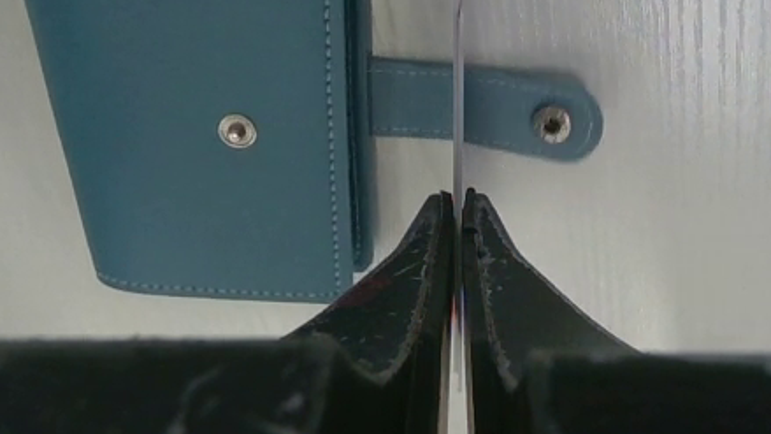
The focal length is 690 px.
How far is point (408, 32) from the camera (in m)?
0.169
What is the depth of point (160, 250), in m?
0.180
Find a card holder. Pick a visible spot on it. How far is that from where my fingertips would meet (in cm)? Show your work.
Where the fingertips would meet: pixel (460, 208), depth ~ 14.9 cm
Card holder: pixel (222, 92), depth ~ 15.9 cm
Forward = object depth - fingertip depth = 15.9 - 14.9 = 1.0 cm
Right of the fingertips ~ -5.5 cm
Down from the fingertips ~ -2.5 cm
Distance = sqrt(forward**2 + right**2 + down**2) = sqrt(1.0**2 + (-5.5)**2 + (-2.5)**2) = 6.1 cm
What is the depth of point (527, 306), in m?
0.086
